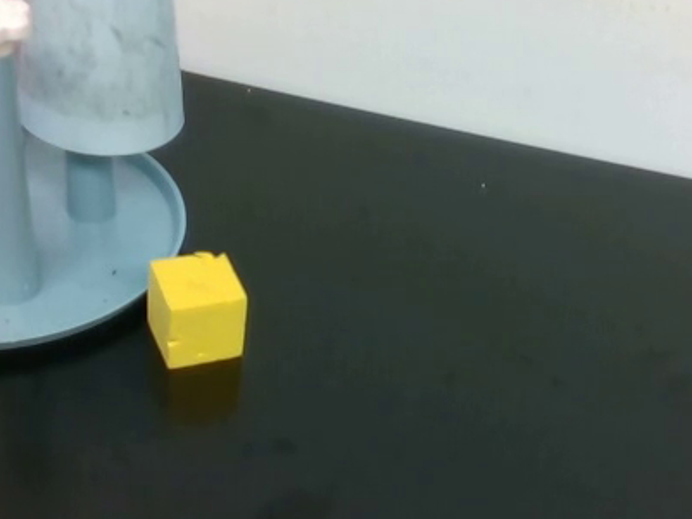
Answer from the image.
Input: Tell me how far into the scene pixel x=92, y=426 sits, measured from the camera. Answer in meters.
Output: 0.434
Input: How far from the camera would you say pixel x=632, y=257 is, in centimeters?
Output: 57.8
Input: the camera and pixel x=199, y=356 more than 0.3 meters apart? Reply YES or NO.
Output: YES
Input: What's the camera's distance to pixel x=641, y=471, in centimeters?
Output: 45.8
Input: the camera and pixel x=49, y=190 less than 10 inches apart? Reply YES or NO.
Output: NO
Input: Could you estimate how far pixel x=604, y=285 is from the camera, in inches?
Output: 21.9
